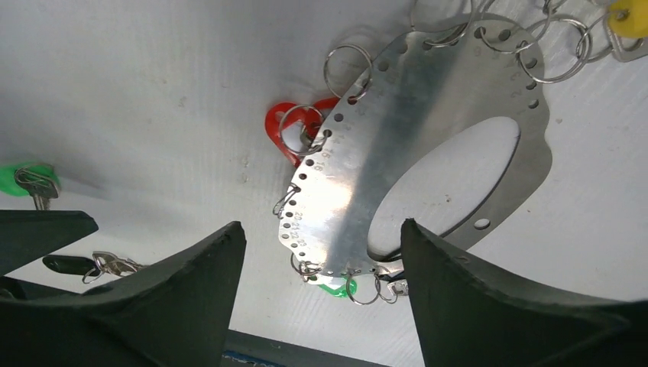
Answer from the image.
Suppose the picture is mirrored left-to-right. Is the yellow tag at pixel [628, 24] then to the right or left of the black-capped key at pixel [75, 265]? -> left
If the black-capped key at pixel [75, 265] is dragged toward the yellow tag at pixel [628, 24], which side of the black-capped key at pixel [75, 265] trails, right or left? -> left
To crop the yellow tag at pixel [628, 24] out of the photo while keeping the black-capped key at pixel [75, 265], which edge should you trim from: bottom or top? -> top
